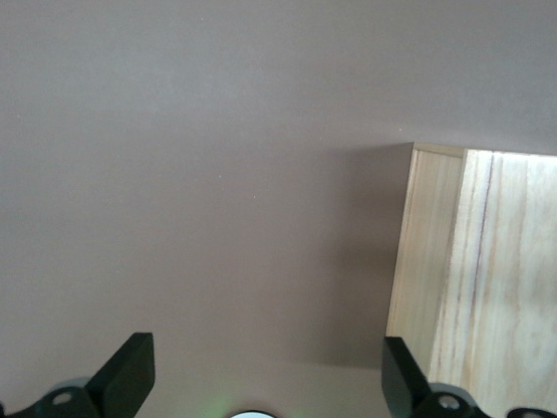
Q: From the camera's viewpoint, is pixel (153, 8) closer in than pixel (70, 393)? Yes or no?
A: no
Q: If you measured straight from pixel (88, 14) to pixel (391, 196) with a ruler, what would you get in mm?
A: Roughly 561 mm.
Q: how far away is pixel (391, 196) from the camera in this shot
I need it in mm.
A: About 639 mm from the camera.
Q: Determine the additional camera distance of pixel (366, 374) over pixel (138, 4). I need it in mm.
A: 98 mm more distance.
